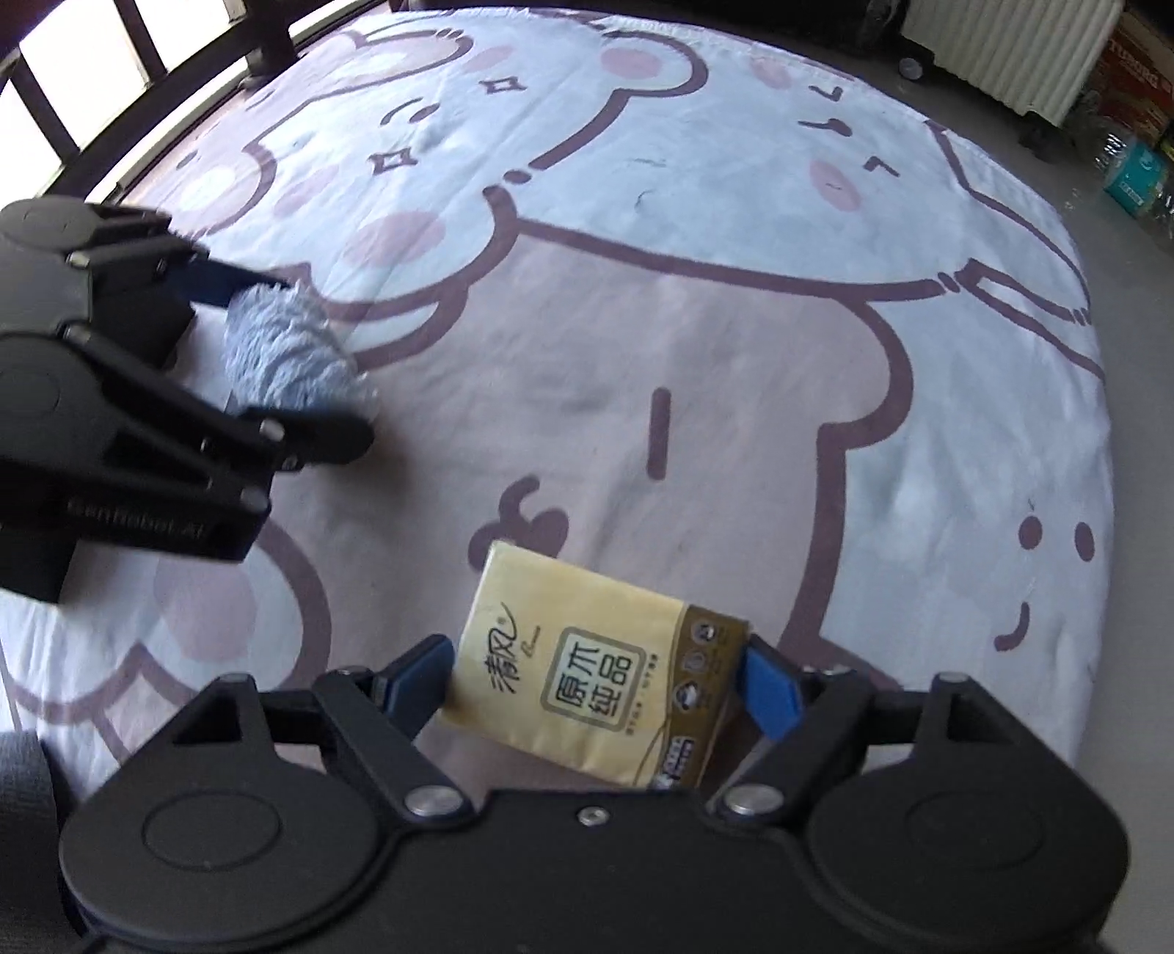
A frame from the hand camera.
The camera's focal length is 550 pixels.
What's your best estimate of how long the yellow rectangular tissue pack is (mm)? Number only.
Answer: 64
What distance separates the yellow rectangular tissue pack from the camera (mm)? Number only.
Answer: 122
